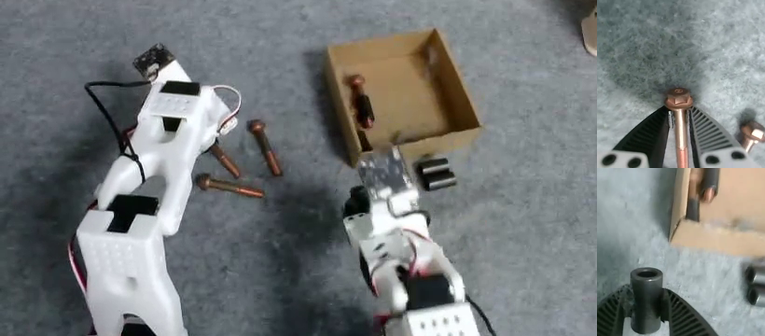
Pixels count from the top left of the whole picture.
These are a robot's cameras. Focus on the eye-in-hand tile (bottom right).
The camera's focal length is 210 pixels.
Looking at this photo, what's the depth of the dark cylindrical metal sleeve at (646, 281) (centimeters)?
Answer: about 11 centimeters
